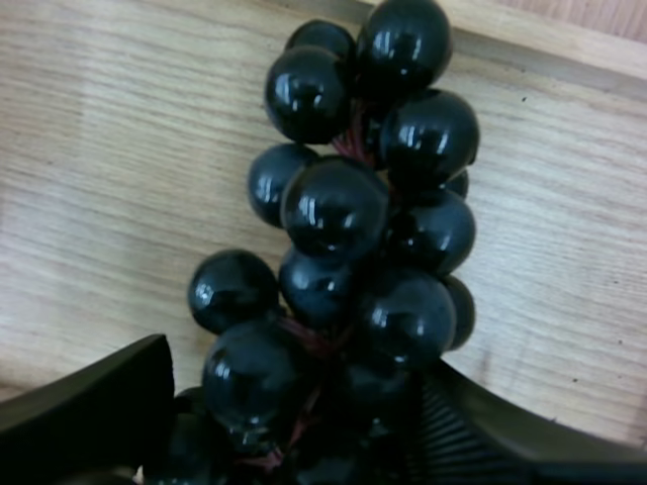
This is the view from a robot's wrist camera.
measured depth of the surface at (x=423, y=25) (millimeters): 76
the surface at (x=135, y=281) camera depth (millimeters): 131
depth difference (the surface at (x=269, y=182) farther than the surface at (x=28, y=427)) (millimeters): 22
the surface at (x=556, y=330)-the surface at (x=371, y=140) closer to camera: surface at (x=371, y=140)
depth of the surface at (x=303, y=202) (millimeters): 74
